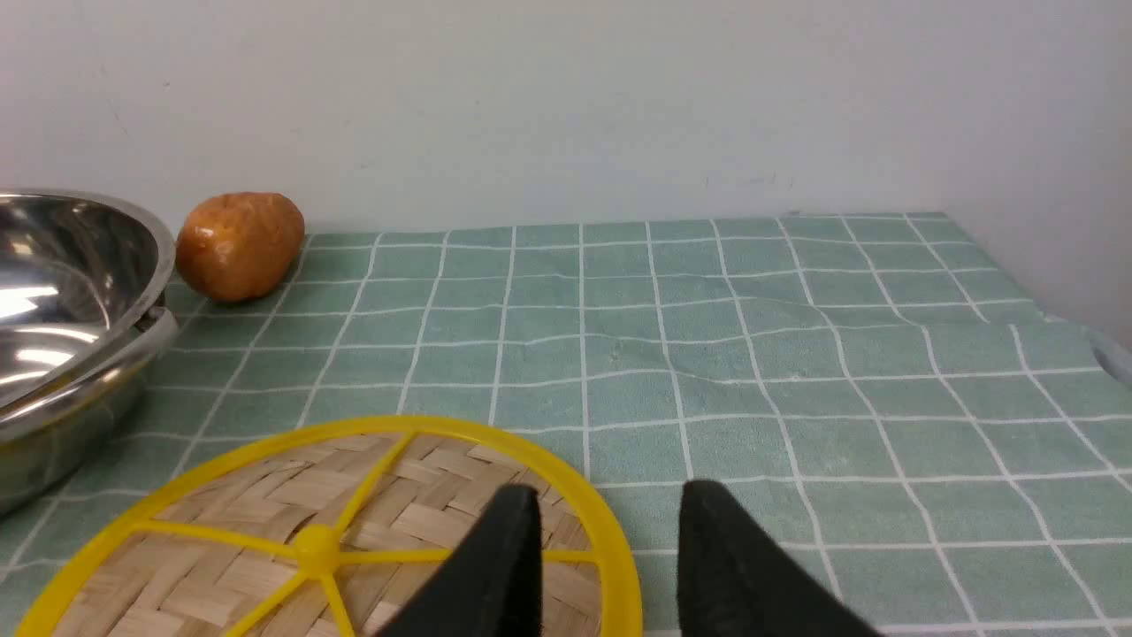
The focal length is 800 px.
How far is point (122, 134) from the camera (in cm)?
54.1
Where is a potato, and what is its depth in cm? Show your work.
Pixel: (241, 233)
Edge pixels: (240, 192), (240, 300)
Size in the image = 300 − 192 = 108 px
Real size ≈ 6.7 cm
Distance = focal length × real size / size in the image = 800 × 6.7 / 108 = 49.6 cm
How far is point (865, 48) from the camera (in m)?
0.512
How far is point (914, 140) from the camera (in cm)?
54.9
